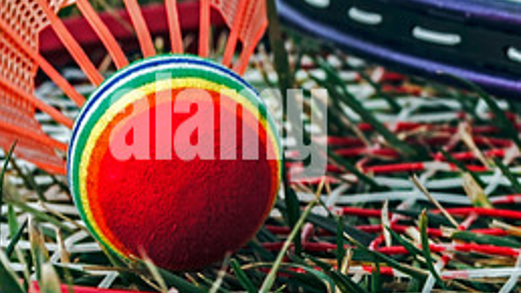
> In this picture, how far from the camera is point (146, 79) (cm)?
Around 38.3 cm
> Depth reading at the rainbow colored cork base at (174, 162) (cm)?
Around 37.9 cm
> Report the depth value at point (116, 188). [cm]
Around 38.2 cm
